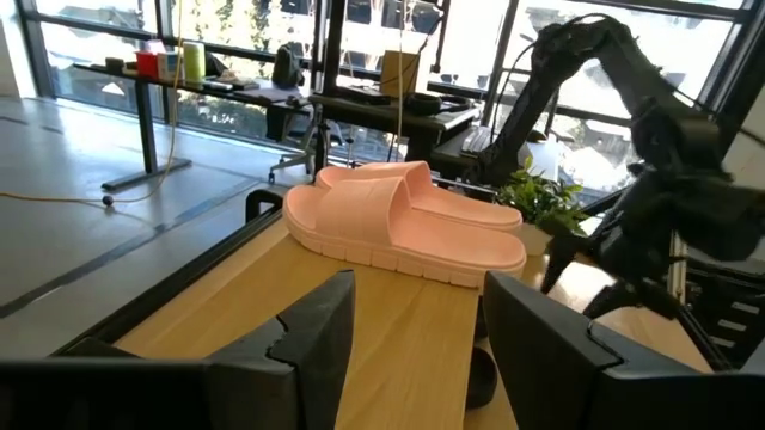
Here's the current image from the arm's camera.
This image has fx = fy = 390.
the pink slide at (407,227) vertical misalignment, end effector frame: Down: 81mm.
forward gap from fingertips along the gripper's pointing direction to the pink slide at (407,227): 255mm.
